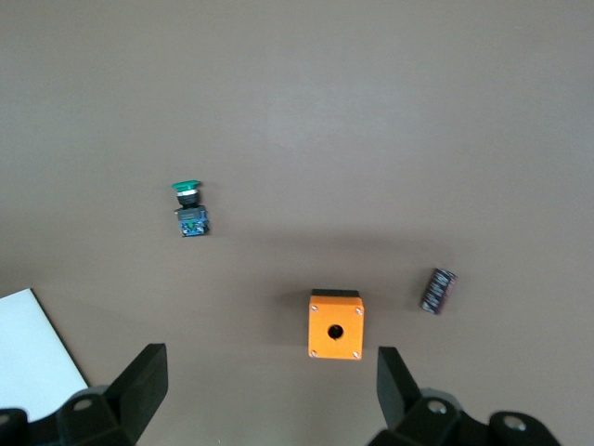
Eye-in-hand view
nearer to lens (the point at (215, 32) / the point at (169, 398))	The point at (215, 32).
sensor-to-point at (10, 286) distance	57.9 cm.
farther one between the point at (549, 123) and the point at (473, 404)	The point at (473, 404).
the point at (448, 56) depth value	47.7 cm.
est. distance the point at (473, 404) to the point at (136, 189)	61.8 cm.
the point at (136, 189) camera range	53.8 cm.
